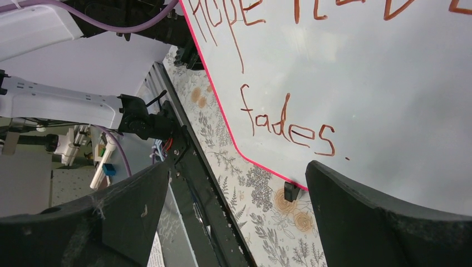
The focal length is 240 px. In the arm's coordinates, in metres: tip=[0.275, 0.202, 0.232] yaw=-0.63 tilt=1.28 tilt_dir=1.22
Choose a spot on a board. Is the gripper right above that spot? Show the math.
Board: at (389, 100)
Spot straight below the gripper: (359, 186)
Gap right in the image ~ 0.073 m
Gap up in the image ~ 0.049 m
Image right, in the arm's axes = (cos(yaw), sin(yaw)) = (cos(-0.63), sin(-0.63)) = (0.808, -0.589)
Image up, in the arm's axes = (-sin(yaw), cos(yaw)) = (0.589, 0.808)
Move = gap right * image right + gap up * image up = 0.073 * (0.808, -0.589) + 0.049 * (0.589, 0.808) = (0.088, -0.003) m
Target = tip + move = (0.275, 0.202) + (0.088, -0.003) = (0.363, 0.199) m
Length of the move = sqrt(0.088**2 + (-0.003)**2) = 0.088 m
Lined up (within 0.02 m)? 0.088 >= 0.02, so no
